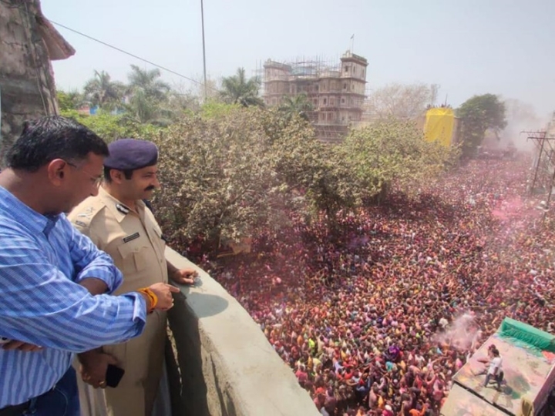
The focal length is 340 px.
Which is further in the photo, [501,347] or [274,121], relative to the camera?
[274,121]

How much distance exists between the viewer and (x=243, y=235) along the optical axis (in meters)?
8.48

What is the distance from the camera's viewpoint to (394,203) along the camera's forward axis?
56.0 feet

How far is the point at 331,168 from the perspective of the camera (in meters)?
11.3

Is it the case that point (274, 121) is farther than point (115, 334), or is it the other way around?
point (274, 121)

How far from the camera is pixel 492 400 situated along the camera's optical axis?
217 inches

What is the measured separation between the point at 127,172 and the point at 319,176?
9273 mm

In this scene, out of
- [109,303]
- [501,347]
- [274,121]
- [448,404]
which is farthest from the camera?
[274,121]

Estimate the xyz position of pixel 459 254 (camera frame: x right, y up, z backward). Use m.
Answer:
(5.98, -1.54, -11.36)

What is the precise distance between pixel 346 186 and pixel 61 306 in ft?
35.1

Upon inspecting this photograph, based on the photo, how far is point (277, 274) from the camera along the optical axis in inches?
370

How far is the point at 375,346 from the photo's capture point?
648 centimetres

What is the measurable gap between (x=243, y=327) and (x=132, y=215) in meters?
0.91

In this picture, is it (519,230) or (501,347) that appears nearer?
(501,347)

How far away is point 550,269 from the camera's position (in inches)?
413

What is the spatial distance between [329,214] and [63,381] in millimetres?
11006

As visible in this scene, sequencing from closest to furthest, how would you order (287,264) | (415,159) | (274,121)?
(287,264) → (274,121) → (415,159)

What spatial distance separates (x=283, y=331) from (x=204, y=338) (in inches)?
213

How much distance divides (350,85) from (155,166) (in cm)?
4429

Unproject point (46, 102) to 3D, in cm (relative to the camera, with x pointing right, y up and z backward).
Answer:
(-330, 150, -492)

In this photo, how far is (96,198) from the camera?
6.21ft

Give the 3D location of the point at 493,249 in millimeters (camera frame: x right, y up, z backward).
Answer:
(7574, -1472, -12078)

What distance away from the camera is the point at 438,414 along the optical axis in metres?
5.59
